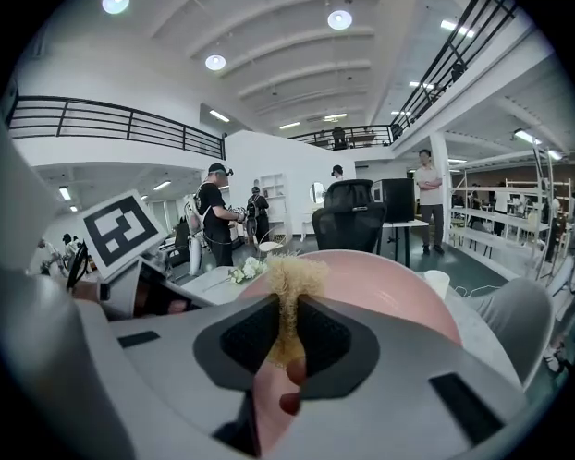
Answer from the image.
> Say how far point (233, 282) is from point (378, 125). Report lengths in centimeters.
617.6 cm
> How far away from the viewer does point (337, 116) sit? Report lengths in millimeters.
4368 mm
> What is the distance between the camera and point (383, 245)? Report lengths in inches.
84.7 in
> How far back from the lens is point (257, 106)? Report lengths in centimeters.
441.2 cm
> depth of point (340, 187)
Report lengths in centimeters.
73.6 cm
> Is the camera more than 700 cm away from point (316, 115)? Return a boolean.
false
